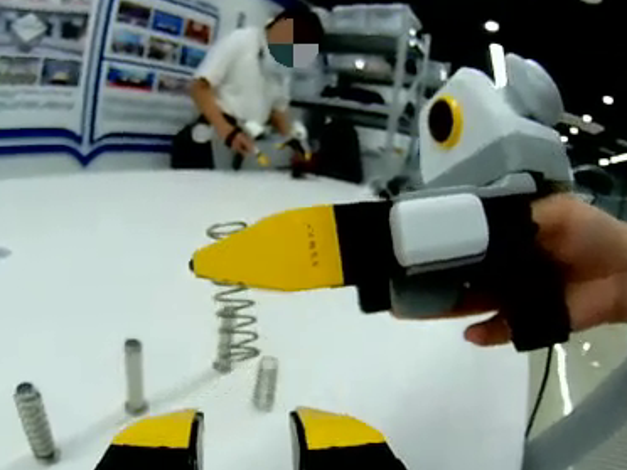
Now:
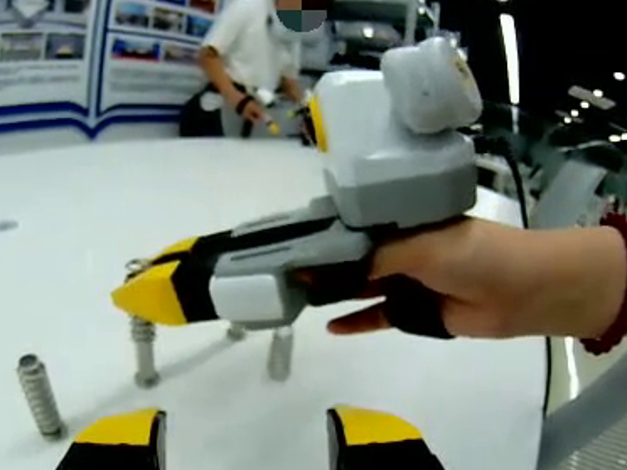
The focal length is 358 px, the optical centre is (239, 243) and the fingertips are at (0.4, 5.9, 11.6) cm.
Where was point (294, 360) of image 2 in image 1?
[277, 391]
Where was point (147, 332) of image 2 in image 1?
[137, 362]
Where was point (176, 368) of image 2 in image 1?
[164, 397]
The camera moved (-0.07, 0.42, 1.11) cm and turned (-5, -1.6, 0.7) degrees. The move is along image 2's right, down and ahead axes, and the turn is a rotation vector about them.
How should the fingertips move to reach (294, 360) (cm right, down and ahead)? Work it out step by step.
Same point in image 1: (277, 391)
Lens distortion: small
With the camera's turn undone = (277, 391) rotated by (5, 1.6, -0.7) degrees = (287, 356)
Parallax in x = 287 - 294 = -7 px, too small to triangulate
Depth ≈ 25.9 cm
Right of the camera ≈ 4.1 cm
Down from the camera ≈ 8.9 cm
From the fingertips = (right, down, depth) - fingertips = (4.1, 8.9, 25.9) - (0.4, 5.9, 11.6) = (3.7, 3.0, 14.3) cm
Between the fingers? no
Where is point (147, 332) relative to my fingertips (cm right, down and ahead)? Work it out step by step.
Same point in image 1: (137, 362)
Lens distortion: small
With the camera's turn undone = (137, 362) rotated by (5, 1.6, -0.7) degrees = (151, 329)
Parallax in x = 151 - 147 = 4 px, too small to triangulate
Depth ≈ 20.2 cm
Right of the camera ≈ -5.4 cm
Down from the camera ≈ 5.3 cm
From the fingertips = (right, down, depth) - fingertips = (-5.4, 5.3, 20.2) - (0.4, 5.9, 11.6) = (-5.8, -0.6, 8.6) cm
Between the fingers? no
